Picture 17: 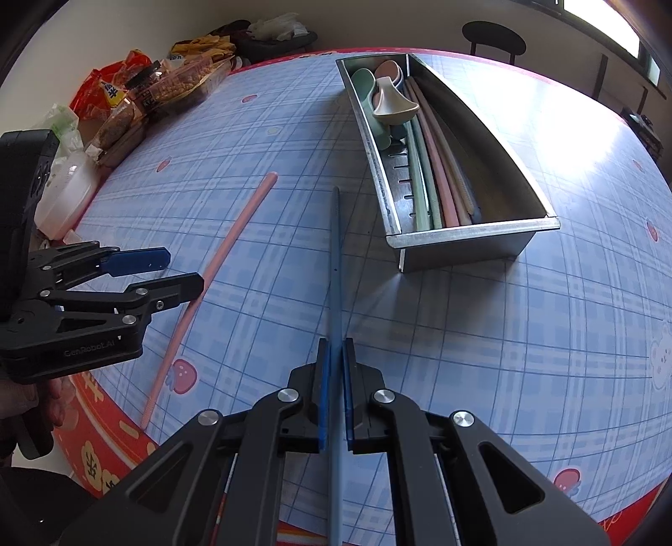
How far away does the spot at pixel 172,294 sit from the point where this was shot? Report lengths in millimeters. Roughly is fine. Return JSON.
{"answer_mm": 129}
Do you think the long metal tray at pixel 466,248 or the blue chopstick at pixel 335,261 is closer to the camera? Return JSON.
{"answer": "long metal tray"}
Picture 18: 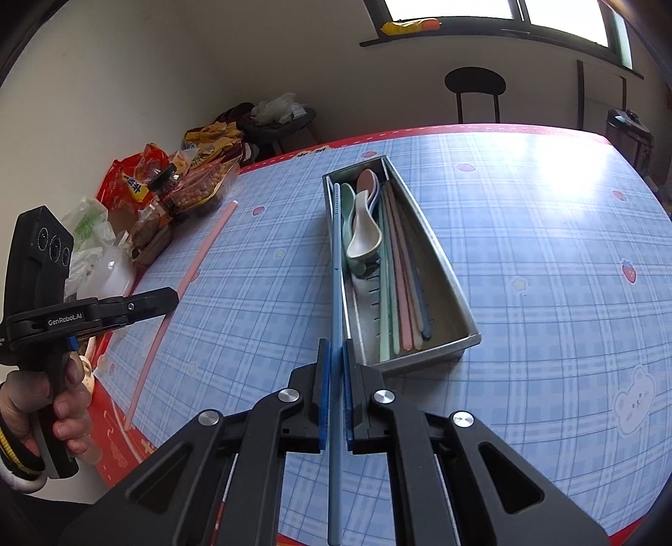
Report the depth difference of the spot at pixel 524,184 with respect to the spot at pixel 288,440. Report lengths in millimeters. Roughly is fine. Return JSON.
{"answer_mm": 197}
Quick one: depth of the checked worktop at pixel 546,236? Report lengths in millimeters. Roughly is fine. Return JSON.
{"answer_mm": 210}
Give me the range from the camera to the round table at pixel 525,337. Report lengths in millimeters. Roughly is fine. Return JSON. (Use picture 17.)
{"answer_mm": 113}
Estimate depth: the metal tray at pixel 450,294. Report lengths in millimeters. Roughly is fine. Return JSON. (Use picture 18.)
{"answer_mm": 189}
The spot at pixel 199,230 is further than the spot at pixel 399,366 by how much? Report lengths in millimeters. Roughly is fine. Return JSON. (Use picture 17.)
{"answer_mm": 71}
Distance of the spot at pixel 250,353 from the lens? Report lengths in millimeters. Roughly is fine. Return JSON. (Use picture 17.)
{"answer_mm": 140}
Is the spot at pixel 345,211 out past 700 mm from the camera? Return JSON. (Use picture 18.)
{"answer": false}
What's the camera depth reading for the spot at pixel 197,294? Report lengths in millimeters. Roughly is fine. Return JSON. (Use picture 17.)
{"answer_mm": 156}
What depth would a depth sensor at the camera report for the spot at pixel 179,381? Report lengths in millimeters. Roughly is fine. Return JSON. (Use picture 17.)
{"answer_mm": 140}
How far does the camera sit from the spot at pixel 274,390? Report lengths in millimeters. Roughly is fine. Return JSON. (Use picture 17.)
{"answer_mm": 130}
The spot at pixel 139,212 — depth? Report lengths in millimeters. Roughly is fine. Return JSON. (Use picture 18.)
{"answer_mm": 476}
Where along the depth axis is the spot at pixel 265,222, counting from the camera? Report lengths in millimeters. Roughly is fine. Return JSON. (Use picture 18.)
{"answer_mm": 405}
